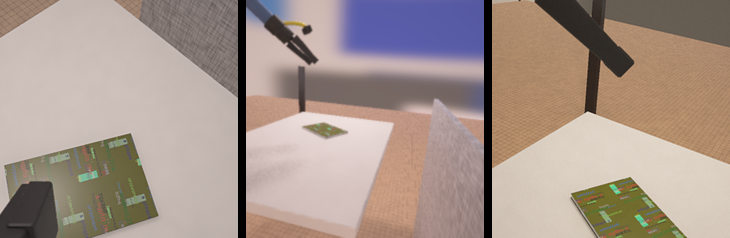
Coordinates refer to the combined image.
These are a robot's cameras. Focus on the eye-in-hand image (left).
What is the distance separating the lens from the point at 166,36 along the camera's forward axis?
84.9 centimetres

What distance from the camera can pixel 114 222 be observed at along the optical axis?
0.381 meters

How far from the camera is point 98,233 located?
37.4 centimetres

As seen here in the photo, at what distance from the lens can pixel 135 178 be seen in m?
0.409

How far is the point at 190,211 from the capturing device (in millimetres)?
403

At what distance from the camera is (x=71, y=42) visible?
52.3 cm

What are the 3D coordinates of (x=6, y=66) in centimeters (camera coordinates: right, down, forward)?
(-19.1, -8.8, 49.2)

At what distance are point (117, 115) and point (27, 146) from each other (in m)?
0.146

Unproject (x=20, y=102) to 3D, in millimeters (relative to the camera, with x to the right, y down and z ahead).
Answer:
(-159, -26, 464)

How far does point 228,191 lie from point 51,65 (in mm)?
358

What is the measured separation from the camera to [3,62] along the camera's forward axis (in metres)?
0.496

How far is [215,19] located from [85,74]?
0.378 meters

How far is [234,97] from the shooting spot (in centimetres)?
49.3

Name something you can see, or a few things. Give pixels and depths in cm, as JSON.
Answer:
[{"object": "book", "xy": [90, 187], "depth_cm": 40.0}]
